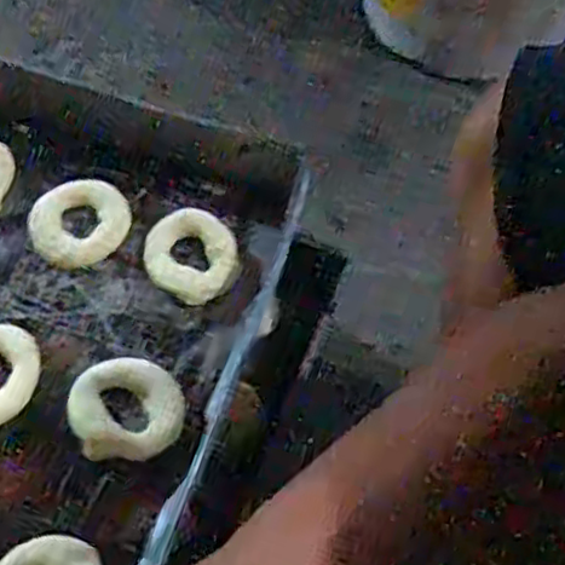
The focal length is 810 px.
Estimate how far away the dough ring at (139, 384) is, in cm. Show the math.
Edges: (66, 409), (185, 409)
True span: about 8.5 cm
Span in pixels = 185 - 66 = 119 px
Distance from the camera = focal length * true span / span in pixels = 810 * 8.5 / 119 = 57.9 cm
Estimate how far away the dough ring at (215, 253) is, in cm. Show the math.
Edges: (191, 208), (191, 306)
True span: about 7.9 cm
Span in pixels = 306 - 208 = 98 px
Distance from the camera = focal length * true span / span in pixels = 810 * 7.9 / 98 = 65.3 cm
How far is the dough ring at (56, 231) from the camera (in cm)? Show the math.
Edges: (27, 222), (132, 222)
True span: about 8.7 cm
Span in pixels = 132 - 27 = 105 px
Distance from the camera = focal length * true span / span in pixels = 810 * 8.7 / 105 = 67.1 cm
